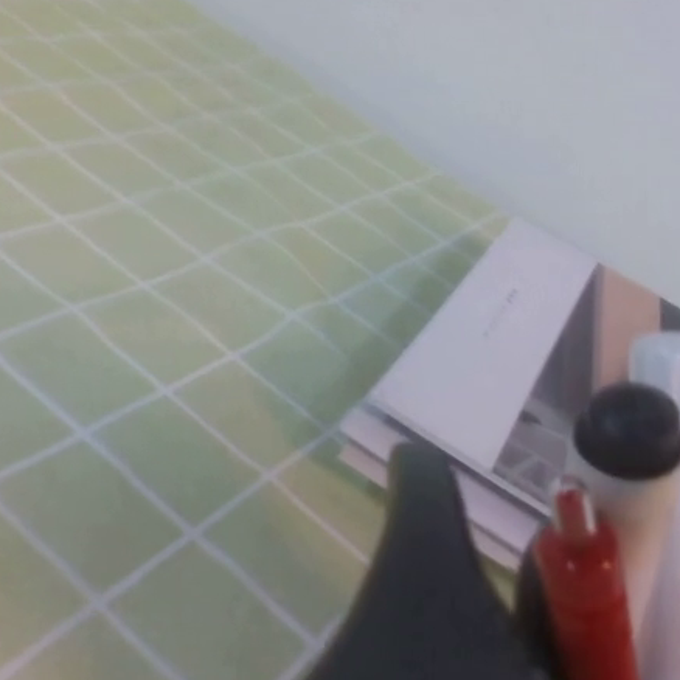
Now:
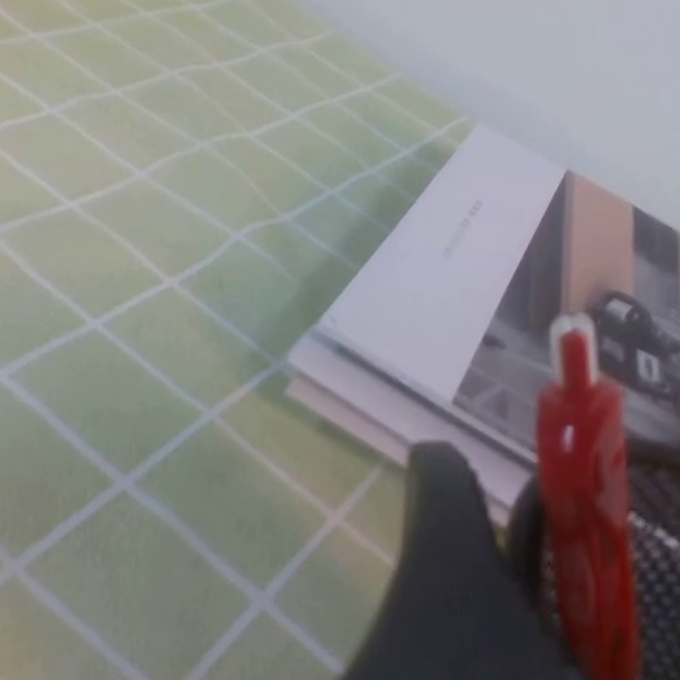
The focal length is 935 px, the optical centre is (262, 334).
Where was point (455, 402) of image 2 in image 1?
[495, 471]
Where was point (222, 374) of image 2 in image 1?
[279, 440]
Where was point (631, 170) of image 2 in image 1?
[659, 263]
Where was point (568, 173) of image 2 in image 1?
[599, 265]
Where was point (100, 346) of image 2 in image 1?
[170, 412]
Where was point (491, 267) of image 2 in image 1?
[526, 350]
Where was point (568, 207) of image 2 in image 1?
[599, 297]
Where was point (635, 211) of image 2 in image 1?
[663, 303]
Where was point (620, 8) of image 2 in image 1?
[647, 115]
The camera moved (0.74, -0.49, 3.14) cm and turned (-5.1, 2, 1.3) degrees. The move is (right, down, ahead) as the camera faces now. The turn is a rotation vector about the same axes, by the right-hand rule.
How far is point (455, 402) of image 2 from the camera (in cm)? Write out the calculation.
Same point in image 1: (495, 471)
Lens distortion: small
Without the rotation = (495, 471) rotated by (5.1, -2, -1.3) degrees = (461, 381)
Shift in y = 381 - 402 = -21 px
Pixels from centre = 381 - 334 = 47 px
Depth = (focal length · move down - pixels from centre · move ahead) / shift = (935 · (-0.49) - 47 · 3.14) / (-21) = (-458.15 - 147.58) / (-21) = -605.73 / (-21) = 28.8 cm
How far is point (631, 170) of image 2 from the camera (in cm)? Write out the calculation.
Same point in image 1: (659, 263)
Lens distortion: small
Without the rotation = (659, 263) rotated by (5.1, -2, -1.3) degrees = (623, 171)
Shift in x = 623 - 631 = -8 px, too small to triangulate
Estimated depth ≈ 50.4 cm
